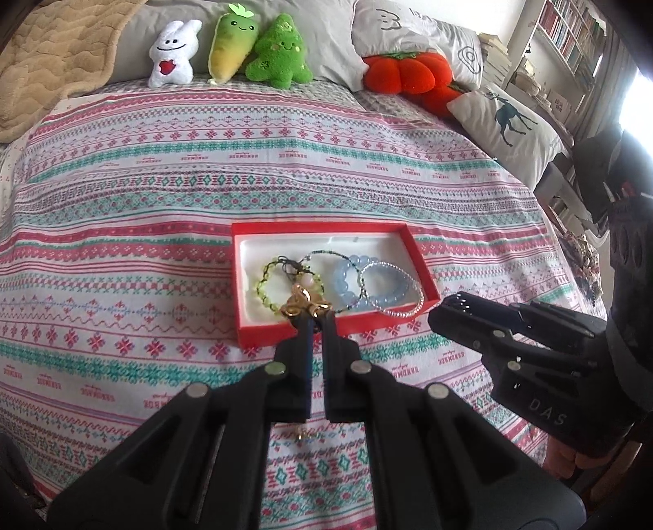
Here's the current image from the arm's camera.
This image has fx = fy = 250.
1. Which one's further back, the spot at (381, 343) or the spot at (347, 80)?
The spot at (347, 80).
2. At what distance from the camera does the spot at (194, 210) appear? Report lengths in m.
0.247m.
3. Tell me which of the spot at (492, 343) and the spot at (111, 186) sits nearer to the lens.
The spot at (492, 343).
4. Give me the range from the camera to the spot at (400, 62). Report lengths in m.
0.600m.
